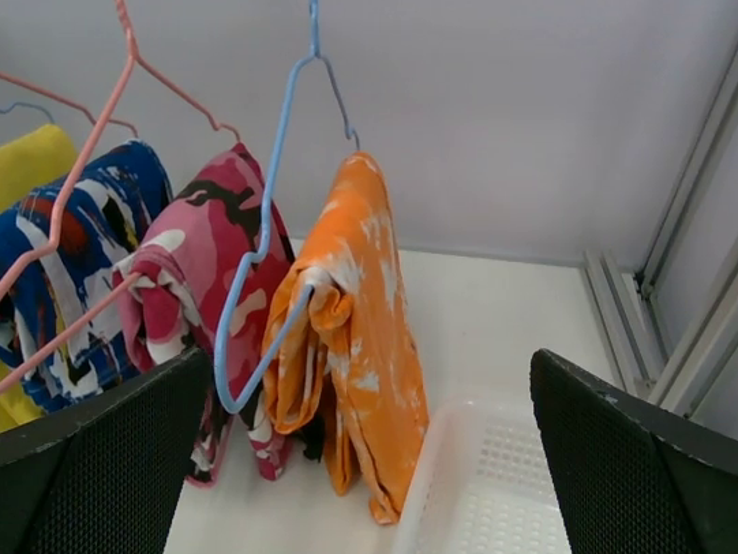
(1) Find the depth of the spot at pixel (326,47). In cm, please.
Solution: Around 69.7 centimetres.
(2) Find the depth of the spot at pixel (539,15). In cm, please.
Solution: Around 62.8 centimetres.
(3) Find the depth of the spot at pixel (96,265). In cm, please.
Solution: Around 46.3 centimetres.
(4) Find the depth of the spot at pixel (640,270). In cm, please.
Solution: Around 84.0 centimetres.
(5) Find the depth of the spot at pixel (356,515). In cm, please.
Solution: Around 53.5 centimetres.
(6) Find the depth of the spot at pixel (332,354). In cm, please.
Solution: Around 37.5 centimetres.
